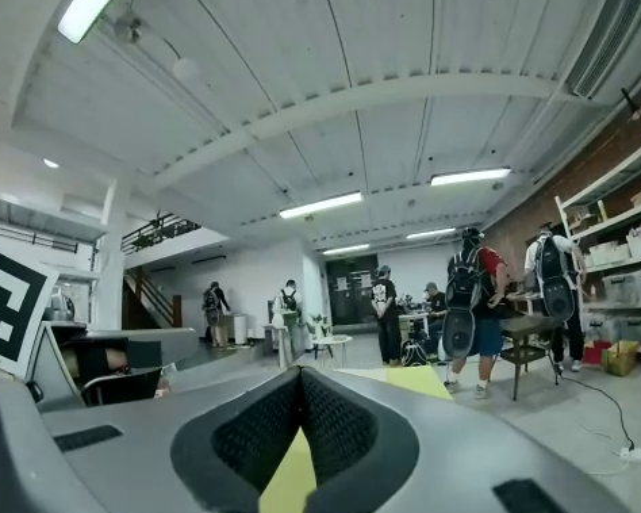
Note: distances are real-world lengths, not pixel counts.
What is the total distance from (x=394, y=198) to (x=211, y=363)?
4.517m

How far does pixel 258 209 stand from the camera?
367.2cm

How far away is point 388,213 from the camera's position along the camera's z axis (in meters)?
4.582

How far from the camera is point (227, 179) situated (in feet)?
8.870

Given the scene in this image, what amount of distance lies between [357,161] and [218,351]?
4369mm

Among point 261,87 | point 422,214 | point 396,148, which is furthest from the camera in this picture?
point 422,214

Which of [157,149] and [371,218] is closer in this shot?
[157,149]

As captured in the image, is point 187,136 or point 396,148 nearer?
point 187,136

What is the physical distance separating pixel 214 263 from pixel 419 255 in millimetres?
6090

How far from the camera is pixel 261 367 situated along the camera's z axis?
3.614 m

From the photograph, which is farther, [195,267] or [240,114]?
[195,267]

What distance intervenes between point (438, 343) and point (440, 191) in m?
2.798

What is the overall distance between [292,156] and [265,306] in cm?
377.6

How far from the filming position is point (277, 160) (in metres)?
2.515

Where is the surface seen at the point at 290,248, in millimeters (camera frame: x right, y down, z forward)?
(-802, -219, 5303)

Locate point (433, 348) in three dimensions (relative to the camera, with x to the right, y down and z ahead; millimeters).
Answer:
(1860, 1459, 2904)

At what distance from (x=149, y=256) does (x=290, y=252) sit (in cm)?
420.3

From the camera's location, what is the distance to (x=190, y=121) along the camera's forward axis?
1.645 m

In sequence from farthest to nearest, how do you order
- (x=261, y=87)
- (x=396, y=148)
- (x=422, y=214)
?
(x=422, y=214) → (x=396, y=148) → (x=261, y=87)

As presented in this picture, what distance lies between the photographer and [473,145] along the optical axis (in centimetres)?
237.5

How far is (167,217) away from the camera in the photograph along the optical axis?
5.249 metres

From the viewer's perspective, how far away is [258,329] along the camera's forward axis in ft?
15.975

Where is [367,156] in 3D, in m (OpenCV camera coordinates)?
(0.644, -1.362, 2.618)
